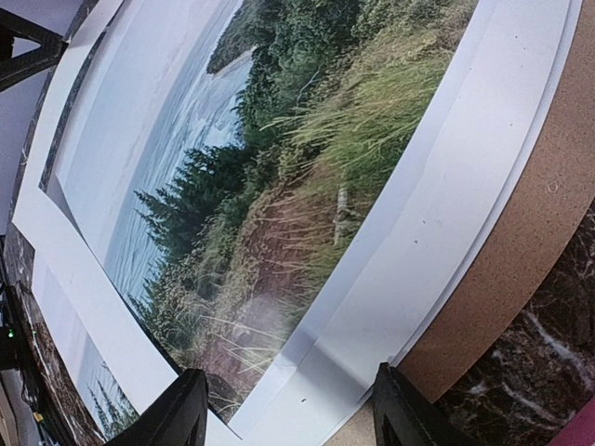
depth of the spot at (310, 163)
I need it in inches.
=> The spot at (310, 163) sits 4.4 inches from the camera.
closest to cam between the spot at (547, 122) and the spot at (199, 254)?
=> Measured from the camera, the closer of the spot at (547, 122) and the spot at (199, 254) is the spot at (547, 122).
What distance is the spot at (370, 75) from the camera at, in inches?
=> The spot at (370, 75) lies at roughly 4.0 inches from the camera.
Give me the direct distance from the spot at (48, 407) to the spot at (429, 79). I need it in inches.
=> The distance of the spot at (48, 407) from the spot at (429, 79) is about 18.7 inches.
Estimate how far from the lens the spot at (48, 407) is. I need it in inches.
=> Looking through the camera, the spot at (48, 407) is about 10.6 inches away.
Need depth of the spot at (429, 79) from the camera. I need it in inches.
=> The spot at (429, 79) appears at a camera distance of 3.6 inches.
